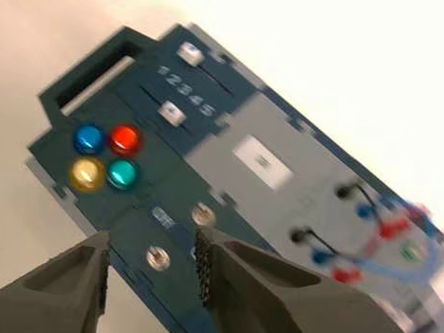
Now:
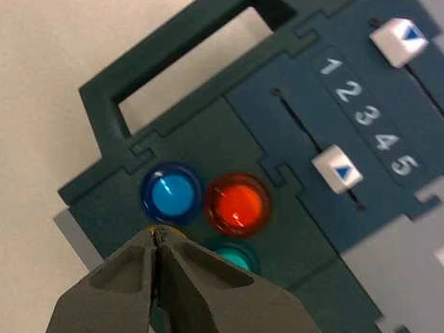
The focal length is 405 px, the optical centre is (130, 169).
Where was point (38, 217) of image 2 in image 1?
[18, 203]
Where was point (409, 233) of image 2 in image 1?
[216, 143]
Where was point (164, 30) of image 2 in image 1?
[81, 64]
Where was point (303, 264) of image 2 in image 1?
[164, 166]
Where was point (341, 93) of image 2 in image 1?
[169, 80]
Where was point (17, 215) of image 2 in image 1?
[3, 204]
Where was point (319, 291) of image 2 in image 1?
[175, 179]
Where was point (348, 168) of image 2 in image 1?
[174, 109]
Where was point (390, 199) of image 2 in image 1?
[203, 127]
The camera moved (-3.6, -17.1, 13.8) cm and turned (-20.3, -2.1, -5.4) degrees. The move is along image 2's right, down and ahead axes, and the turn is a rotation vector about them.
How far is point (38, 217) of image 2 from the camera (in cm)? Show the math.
Same point in image 1: (18, 203)
Lens distortion: small
Without the rotation = (18, 203) rotated by (20.3, 2.1, 5.4) degrees = (34, 47)
Parallax in y = 47 - 217 = -170 px
Pixels from centre = 47 - 169 = -122 px
Depth = (focal length * move down - pixels from centre * move ahead) / parallax = (405 * (-17.1) - (-122) * 13.8) / (-170) = (-6925.5 - (-1683.6)) / (-170) = -5241.9 / (-170) = 30.8 cm
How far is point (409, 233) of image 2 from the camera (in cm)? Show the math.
Same point in image 1: (216, 143)
Lens distortion: small
Without the rotation = (216, 143) rotated by (20.3, 2.1, 5.4) degrees = (250, -2)
Parallax in y = -2 - 233 = -235 px
Pixels from centre = -2 - 169 = -171 px
Depth = (focal length * move down - pixels from centre * move ahead) / parallax = (405 * (-17.1) - (-171) * 13.8) / (-235) = (-6925.5 - (-2359.8)) / (-235) = -4565.7 / (-235) = 19.4 cm
